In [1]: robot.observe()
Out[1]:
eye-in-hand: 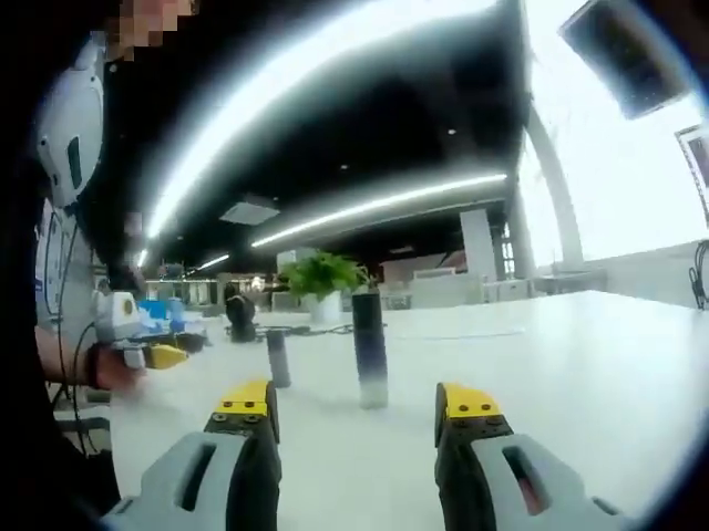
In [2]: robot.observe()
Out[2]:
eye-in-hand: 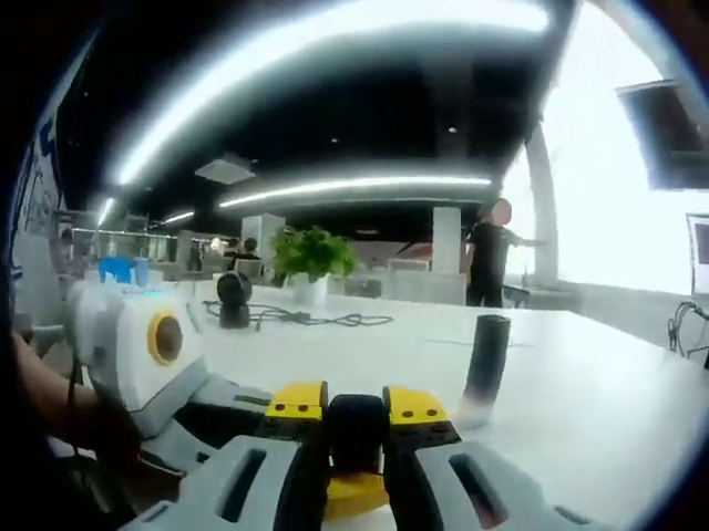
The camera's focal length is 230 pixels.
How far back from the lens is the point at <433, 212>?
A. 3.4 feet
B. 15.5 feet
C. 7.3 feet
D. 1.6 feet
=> B. 15.5 feet
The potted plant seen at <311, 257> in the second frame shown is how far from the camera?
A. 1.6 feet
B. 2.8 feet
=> B. 2.8 feet
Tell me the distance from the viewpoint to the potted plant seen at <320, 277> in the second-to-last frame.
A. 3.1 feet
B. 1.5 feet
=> A. 3.1 feet
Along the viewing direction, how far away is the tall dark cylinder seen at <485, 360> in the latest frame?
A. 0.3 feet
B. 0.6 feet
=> B. 0.6 feet
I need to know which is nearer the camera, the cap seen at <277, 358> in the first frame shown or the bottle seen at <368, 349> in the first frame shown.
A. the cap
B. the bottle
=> B. the bottle
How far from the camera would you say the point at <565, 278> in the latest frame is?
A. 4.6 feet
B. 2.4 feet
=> A. 4.6 feet
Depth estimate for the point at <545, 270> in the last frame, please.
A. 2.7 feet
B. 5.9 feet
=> B. 5.9 feet
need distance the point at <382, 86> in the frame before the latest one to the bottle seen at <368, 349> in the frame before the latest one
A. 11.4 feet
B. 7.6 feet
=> B. 7.6 feet
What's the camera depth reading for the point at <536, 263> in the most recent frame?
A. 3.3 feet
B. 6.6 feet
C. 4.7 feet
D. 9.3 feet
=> B. 6.6 feet
